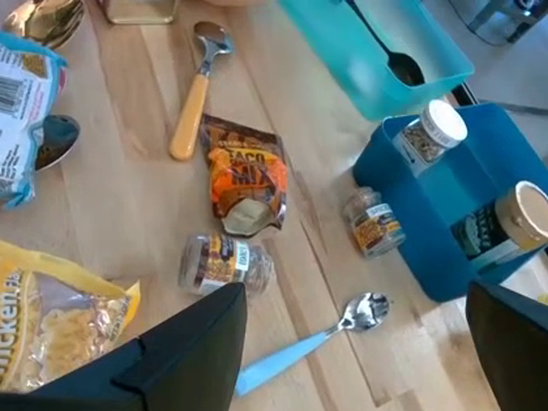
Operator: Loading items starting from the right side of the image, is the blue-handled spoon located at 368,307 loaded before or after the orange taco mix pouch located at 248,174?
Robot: before
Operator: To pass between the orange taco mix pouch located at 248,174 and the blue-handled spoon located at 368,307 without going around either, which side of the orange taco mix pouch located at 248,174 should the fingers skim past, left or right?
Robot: right
